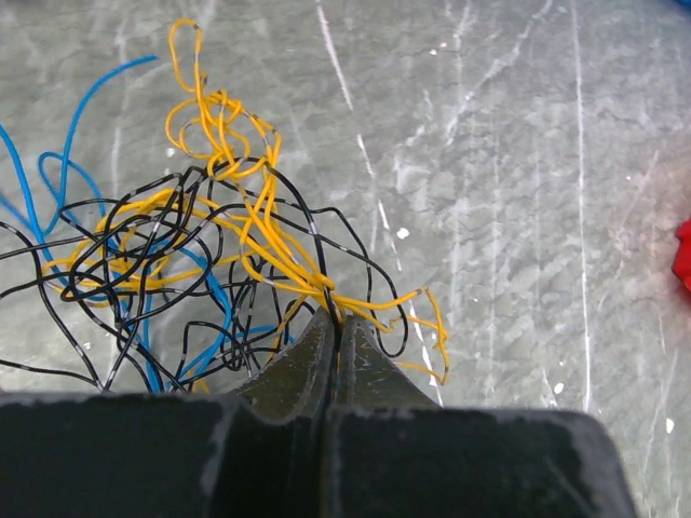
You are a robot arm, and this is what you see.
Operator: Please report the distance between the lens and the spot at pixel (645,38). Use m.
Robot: Approximately 0.37m
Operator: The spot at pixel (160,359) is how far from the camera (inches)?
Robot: Approximately 8in
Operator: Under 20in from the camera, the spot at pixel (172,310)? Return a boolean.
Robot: True
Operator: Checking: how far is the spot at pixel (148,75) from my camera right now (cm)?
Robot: Approximately 23cm
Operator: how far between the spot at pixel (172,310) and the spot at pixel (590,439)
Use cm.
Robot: Approximately 21cm
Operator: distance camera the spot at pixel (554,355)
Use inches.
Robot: Approximately 11in
